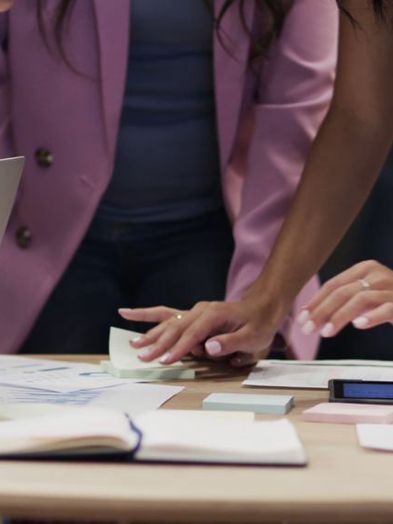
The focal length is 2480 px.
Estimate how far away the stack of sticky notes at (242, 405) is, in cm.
221.8
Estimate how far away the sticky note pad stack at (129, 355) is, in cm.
240.6
